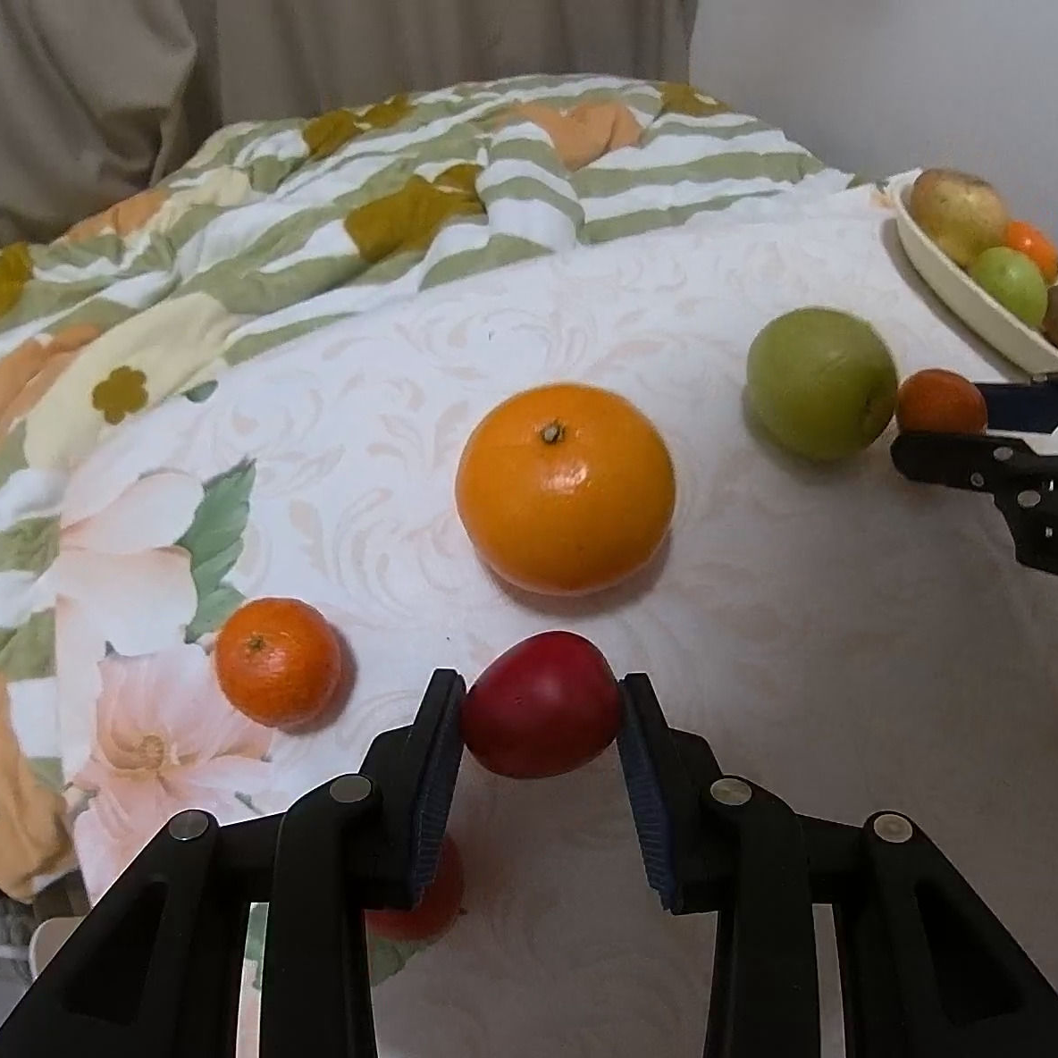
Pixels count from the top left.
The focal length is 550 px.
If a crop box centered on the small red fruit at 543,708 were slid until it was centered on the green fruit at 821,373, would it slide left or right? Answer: right
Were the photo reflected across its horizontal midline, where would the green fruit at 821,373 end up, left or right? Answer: right
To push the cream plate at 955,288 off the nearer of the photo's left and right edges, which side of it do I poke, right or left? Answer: left
